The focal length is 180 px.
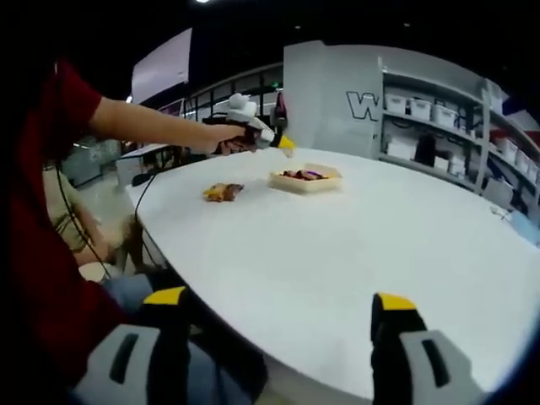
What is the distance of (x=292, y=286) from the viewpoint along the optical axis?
0.581ft

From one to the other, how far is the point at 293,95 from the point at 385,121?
145.3 cm

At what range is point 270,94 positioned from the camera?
300.4cm

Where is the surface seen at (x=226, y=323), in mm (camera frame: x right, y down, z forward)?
(-46, 103, 134)

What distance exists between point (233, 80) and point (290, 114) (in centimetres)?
204.7

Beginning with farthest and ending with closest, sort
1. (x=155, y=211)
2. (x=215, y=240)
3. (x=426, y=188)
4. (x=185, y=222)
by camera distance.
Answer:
(x=426, y=188)
(x=155, y=211)
(x=185, y=222)
(x=215, y=240)

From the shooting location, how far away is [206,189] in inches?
17.87

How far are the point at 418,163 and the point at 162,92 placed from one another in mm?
2427

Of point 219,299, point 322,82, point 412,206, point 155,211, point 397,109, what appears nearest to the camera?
point 219,299

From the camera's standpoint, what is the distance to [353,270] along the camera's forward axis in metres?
0.194

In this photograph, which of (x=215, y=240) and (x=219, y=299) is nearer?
(x=219, y=299)

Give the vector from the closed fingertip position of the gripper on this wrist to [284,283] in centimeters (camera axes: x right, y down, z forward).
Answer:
(-0.3, 2.3, 5.3)

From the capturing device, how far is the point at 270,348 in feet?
0.372

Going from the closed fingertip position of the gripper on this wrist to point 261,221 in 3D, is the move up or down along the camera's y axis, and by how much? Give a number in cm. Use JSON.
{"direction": "up", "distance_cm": 3.8}

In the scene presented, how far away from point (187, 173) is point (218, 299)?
609mm

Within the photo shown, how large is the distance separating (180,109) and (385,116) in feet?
7.037

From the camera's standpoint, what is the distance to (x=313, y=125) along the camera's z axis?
96.69 inches

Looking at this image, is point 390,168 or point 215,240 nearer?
point 215,240

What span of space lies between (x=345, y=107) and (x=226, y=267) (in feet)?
8.987

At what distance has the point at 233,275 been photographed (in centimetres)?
18.9

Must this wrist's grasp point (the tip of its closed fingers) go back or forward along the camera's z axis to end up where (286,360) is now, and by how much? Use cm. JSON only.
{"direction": "back", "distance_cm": 2.5}

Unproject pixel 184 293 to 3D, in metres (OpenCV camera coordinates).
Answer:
(-0.059, 0.052, 0.092)

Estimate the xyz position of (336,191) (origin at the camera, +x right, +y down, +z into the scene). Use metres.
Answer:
(0.152, -0.050, 0.438)

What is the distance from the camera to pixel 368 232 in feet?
0.881

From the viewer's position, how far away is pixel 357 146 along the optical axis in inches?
43.64

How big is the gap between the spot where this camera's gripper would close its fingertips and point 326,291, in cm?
6.5

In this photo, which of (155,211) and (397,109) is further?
(397,109)
